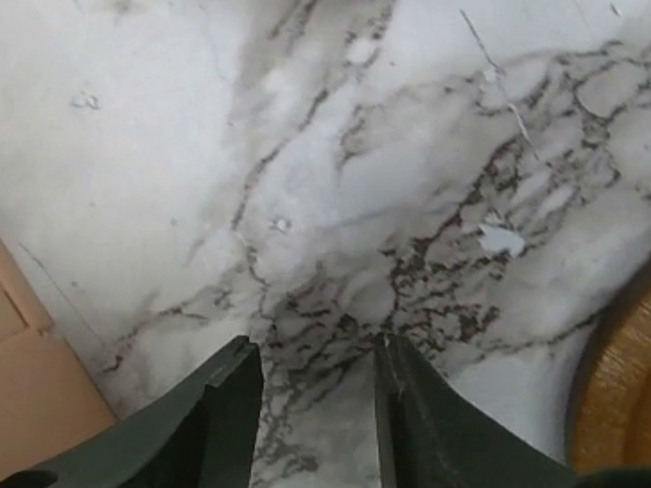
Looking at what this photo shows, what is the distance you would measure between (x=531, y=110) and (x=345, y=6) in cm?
4.2

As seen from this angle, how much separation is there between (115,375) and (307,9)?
0.314ft

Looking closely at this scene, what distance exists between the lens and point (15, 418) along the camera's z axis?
0.480ft

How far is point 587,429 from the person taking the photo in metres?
0.134

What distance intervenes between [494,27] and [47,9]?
95 mm

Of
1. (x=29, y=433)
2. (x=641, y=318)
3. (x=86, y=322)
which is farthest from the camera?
(x=86, y=322)

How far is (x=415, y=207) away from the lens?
0.143 m

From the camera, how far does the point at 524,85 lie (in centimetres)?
13.3

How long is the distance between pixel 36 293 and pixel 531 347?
0.378 feet

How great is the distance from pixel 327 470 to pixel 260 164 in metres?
0.072

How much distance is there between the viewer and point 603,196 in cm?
13.3

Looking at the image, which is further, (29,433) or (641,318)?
(29,433)

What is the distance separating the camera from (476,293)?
0.144m

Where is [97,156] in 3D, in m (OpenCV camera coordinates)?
(-0.051, -0.019, 0.159)

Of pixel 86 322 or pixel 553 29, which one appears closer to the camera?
pixel 553 29

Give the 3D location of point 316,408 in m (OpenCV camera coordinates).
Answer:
(-0.002, 0.037, 0.159)

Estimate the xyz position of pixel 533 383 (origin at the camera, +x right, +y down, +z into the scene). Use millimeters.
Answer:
(44, 29, 146)

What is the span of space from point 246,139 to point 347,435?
0.069 m

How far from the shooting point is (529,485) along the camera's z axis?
0.070 metres

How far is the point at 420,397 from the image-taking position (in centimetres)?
10.3

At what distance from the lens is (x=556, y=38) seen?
0.130m

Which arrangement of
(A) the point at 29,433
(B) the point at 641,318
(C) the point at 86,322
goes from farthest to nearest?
(C) the point at 86,322 > (A) the point at 29,433 > (B) the point at 641,318
